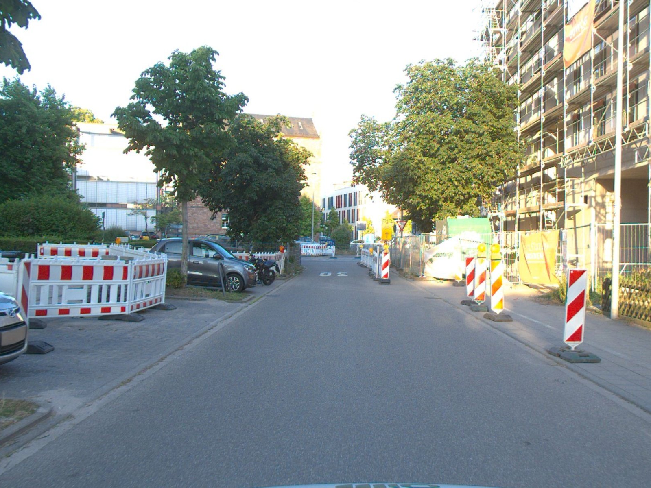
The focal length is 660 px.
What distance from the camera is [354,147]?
111 feet

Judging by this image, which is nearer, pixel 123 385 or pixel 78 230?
pixel 123 385

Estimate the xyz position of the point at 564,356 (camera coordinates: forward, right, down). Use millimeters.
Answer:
(9321, 3433, 1541)

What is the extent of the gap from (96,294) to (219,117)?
6035mm

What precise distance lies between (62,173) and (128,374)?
4046 cm

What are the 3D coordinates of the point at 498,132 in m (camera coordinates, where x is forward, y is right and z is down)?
(33.17, 8.82, -5.43)

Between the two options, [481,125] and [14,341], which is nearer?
[14,341]

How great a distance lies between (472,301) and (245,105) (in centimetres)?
802

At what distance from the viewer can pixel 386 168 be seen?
3157 cm

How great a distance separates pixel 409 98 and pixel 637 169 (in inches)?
505

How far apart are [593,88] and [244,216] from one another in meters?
17.6

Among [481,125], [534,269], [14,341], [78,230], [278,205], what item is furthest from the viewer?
[278,205]

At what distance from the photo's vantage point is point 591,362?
8918 mm

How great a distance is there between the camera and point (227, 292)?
18891 millimetres

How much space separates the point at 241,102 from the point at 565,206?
50.1ft

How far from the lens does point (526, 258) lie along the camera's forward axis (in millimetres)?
23591

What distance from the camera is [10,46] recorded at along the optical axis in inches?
238

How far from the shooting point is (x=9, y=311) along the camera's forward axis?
732 centimetres

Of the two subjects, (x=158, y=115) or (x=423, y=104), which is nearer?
(x=158, y=115)

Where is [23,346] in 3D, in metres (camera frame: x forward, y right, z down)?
(7.56, -3.40, 1.10)

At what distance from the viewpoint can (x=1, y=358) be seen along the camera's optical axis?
23.5 feet

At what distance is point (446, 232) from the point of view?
95.8ft

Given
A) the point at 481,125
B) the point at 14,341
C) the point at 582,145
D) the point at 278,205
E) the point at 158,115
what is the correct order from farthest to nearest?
the point at 278,205 → the point at 481,125 → the point at 582,145 → the point at 158,115 → the point at 14,341
